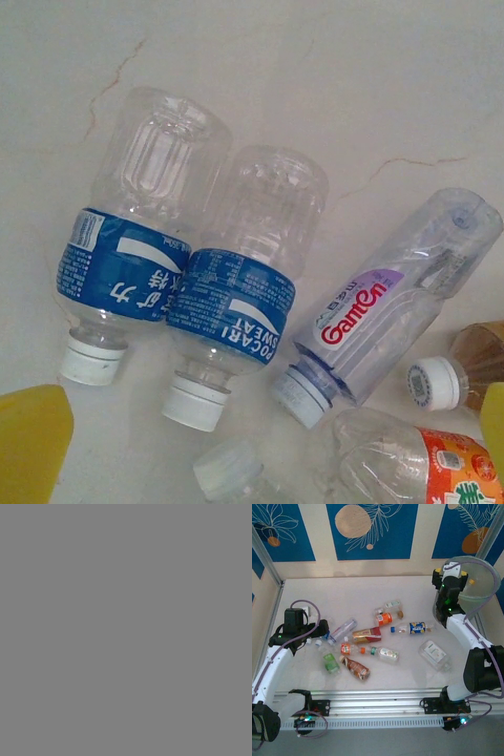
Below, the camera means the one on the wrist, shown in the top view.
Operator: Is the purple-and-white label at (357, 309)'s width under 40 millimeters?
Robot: Yes.
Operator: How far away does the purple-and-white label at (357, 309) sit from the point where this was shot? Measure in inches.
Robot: 9.0 inches.
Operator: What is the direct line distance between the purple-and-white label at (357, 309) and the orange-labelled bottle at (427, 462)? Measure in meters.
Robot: 0.084 meters.
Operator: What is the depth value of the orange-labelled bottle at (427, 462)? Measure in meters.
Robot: 0.208 meters.
